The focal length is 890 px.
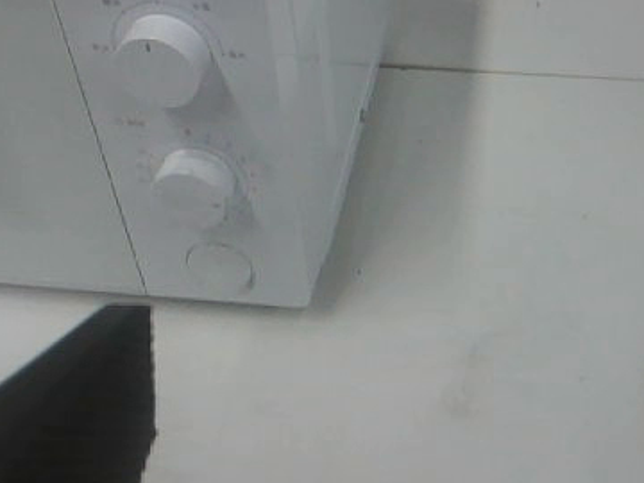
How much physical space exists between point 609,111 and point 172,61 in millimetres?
363

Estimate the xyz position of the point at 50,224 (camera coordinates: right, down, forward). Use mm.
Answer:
(-142, -10, 491)

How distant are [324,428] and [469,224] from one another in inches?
6.37

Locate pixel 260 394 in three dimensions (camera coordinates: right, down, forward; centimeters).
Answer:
(-3.1, 7.9, 48.5)

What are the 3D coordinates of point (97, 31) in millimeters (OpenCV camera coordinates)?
(-96, -91, 388)

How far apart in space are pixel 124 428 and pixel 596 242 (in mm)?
463

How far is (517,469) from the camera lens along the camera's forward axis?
0.440m

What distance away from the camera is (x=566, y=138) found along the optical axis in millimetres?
601

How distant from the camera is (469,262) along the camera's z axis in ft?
1.749

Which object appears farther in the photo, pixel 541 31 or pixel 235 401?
pixel 541 31

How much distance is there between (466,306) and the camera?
0.511m

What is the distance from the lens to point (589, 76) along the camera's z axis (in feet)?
2.118

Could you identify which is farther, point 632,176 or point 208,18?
point 632,176

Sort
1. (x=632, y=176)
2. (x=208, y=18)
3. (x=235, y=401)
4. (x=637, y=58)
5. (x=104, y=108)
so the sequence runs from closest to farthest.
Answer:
(x=208, y=18) < (x=104, y=108) < (x=235, y=401) < (x=632, y=176) < (x=637, y=58)

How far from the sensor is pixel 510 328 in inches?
19.56

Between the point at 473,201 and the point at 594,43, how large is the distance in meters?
0.201

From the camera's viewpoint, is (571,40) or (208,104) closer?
(208,104)

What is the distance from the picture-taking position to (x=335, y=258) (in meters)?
0.546

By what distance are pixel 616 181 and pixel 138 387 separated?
50.2 cm

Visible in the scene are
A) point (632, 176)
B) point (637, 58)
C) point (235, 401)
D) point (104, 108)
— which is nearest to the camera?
point (104, 108)

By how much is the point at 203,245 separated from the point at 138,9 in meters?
0.143

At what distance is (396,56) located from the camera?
682mm

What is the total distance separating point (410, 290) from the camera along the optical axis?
523 mm
